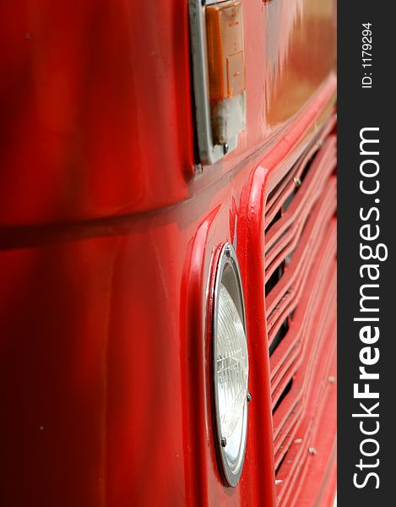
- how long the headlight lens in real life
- 184 millimetres
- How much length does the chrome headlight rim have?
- 186 millimetres
